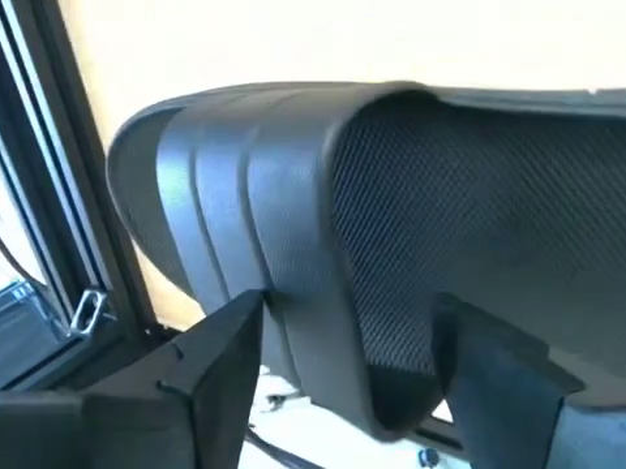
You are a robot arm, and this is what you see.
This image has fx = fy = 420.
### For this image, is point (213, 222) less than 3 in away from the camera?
no

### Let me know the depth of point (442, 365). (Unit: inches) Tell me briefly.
About 3.6 in from the camera.

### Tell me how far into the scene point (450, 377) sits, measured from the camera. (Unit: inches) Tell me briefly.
Roughly 3.5 in.

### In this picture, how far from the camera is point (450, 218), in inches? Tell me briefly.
Close to 4.6 in.

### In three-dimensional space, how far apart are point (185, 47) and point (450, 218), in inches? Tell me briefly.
Estimated: 4.8 in.

